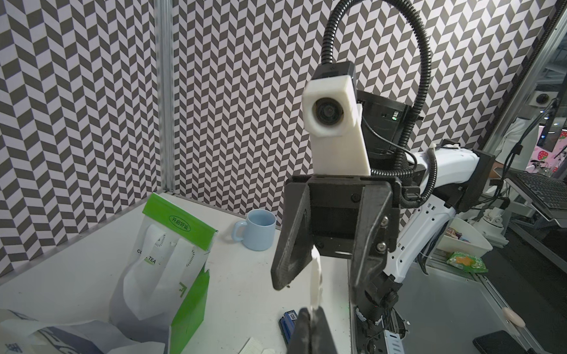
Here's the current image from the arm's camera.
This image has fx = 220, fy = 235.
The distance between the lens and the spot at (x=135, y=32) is 24.5 inches.
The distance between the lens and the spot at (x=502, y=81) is 20.8 inches.
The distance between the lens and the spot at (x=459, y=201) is 15.7 inches.
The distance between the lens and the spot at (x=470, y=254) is 30.0 inches.
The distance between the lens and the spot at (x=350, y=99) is 5.8 inches.
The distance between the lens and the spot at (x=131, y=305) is 12.7 inches.
